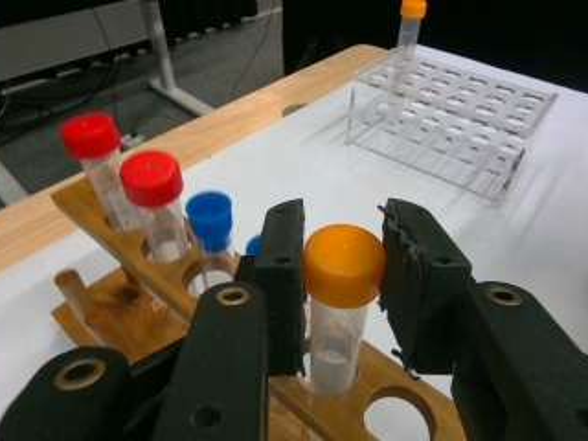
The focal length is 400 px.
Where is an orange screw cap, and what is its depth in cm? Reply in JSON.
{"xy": [344, 263], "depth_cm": 8.8}
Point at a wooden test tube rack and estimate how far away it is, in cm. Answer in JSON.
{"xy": [129, 307], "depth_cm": 23.7}
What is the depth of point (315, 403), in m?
0.13
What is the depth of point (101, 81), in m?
1.86
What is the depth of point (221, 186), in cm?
34.6
